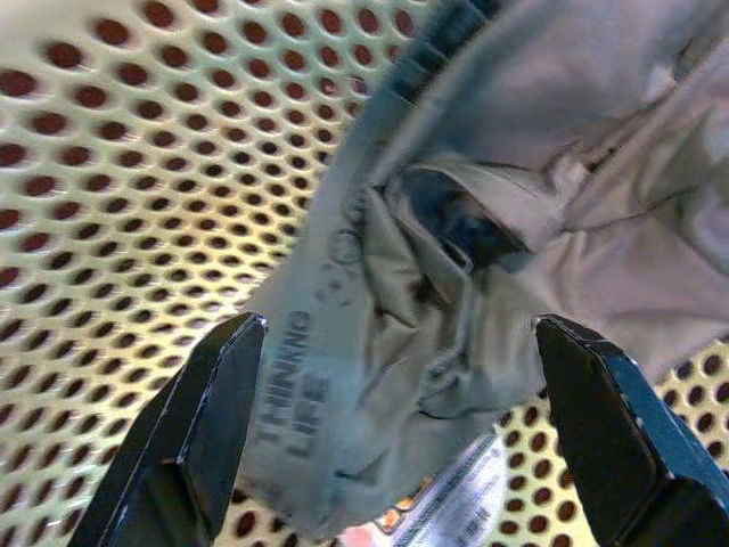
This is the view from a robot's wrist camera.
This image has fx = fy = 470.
| the point at (676, 243) distance from viewpoint (centimetres) | 17 |
| how much farther the point at (681, 105) is than the point at (638, 450) (centimetres) | 9 |
| depth to the point at (283, 241) (centimetres) | 20 |
| point-to-point distance the point at (308, 114)–the point at (283, 241) (centimetres) | 5 |
| depth to the point at (308, 114) (centimetres) | 19 |
| the point at (96, 435) z distance from camera (centimetres) | 17 |
| the point at (51, 225) camera range (centimetres) | 17 |
